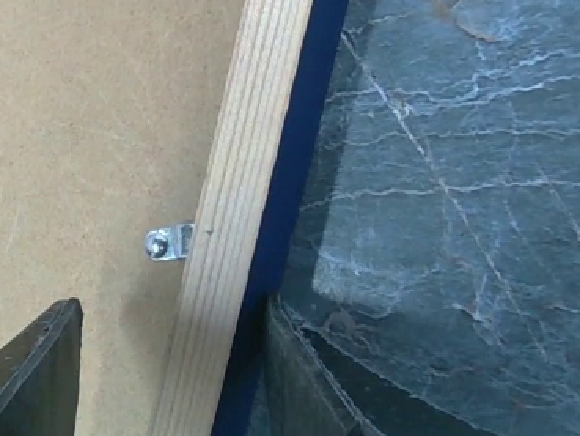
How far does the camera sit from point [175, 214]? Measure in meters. 0.158 m
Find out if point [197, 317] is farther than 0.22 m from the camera no
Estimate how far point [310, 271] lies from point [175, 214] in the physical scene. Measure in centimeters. 3.4 cm
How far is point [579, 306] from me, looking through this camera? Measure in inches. 5.3 in
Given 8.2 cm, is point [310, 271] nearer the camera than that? no
